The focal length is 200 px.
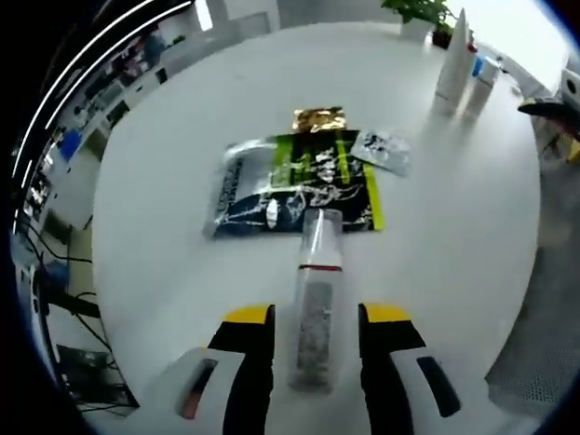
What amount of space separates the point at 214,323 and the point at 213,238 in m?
0.07

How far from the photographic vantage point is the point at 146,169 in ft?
0.83

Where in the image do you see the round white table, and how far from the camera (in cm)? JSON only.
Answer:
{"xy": [179, 178], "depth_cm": 21.9}

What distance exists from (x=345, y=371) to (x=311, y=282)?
0.07 metres

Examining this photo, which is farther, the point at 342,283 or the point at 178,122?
the point at 178,122

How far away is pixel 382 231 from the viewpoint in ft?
0.48

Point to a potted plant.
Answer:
(416,6)

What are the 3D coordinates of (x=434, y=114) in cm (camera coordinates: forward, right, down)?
(20.3, 20.8, -15.6)

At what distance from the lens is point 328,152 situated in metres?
0.19

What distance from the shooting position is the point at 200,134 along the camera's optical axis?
25.6 cm

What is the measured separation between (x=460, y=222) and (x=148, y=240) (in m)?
0.33

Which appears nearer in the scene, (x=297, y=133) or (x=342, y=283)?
(x=342, y=283)

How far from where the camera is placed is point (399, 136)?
0.19 meters

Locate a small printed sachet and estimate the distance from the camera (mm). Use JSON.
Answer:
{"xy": [384, 150], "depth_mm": 181}

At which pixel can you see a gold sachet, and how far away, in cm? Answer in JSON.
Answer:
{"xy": [318, 117], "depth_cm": 22.1}

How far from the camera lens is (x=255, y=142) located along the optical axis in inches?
8.59

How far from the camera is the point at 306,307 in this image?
0.344 ft

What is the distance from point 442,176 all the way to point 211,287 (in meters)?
0.25

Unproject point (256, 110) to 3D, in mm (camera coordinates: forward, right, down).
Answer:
(254, -52, -155)

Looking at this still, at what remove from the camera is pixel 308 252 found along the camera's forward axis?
122mm

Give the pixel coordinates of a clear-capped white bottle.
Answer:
(316, 304)

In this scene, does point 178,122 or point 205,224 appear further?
point 178,122
